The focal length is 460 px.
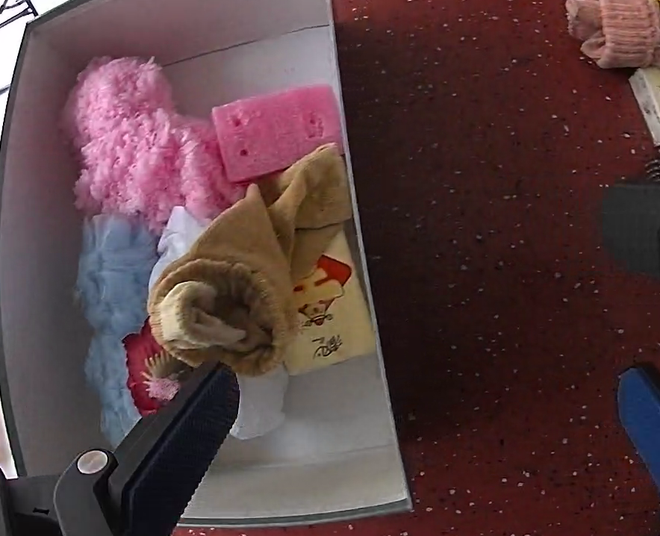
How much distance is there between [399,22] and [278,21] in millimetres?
84

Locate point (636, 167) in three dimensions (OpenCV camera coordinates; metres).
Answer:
(0.194, -0.063, 0.242)

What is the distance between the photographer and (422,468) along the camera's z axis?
0.812 ft

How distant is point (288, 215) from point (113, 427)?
0.150 m

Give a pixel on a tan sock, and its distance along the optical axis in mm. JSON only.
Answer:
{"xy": [245, 275], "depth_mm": 189}

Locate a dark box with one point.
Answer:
(375, 342)

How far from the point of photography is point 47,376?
0.227m

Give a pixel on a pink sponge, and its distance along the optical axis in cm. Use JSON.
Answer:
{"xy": [275, 129], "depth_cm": 23.6}

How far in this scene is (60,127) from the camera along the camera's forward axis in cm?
26.1

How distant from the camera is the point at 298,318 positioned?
9.59 inches

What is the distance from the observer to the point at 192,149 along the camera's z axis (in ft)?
0.729

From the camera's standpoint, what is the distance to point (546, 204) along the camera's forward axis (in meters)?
0.251

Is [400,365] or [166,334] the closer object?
[166,334]

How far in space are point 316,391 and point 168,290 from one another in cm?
11.9

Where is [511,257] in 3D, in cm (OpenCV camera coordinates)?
(10.4, -0.6, 25.2)

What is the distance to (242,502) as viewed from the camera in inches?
7.52

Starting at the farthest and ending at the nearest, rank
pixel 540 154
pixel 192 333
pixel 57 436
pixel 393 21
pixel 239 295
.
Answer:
pixel 393 21
pixel 540 154
pixel 57 436
pixel 239 295
pixel 192 333

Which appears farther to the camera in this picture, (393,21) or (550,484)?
(393,21)

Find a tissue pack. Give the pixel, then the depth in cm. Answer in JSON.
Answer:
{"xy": [331, 319], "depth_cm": 24.1}

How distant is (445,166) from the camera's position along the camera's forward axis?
26.5 centimetres

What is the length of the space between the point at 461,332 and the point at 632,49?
0.670ft
